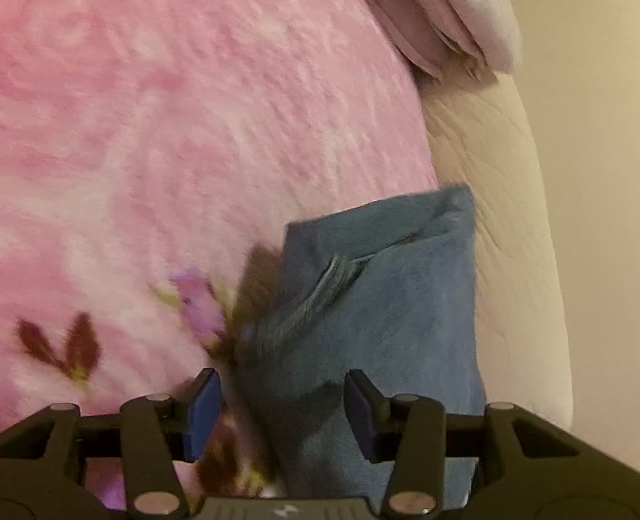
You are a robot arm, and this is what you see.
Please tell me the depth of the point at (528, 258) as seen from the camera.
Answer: 871 mm.
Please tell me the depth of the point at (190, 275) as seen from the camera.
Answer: 176 mm.
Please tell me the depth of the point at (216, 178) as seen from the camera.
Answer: 207 mm.
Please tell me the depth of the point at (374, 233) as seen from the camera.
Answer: 203 mm.
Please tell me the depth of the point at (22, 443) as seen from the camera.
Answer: 68 mm.
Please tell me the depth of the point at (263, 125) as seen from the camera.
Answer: 263 mm.
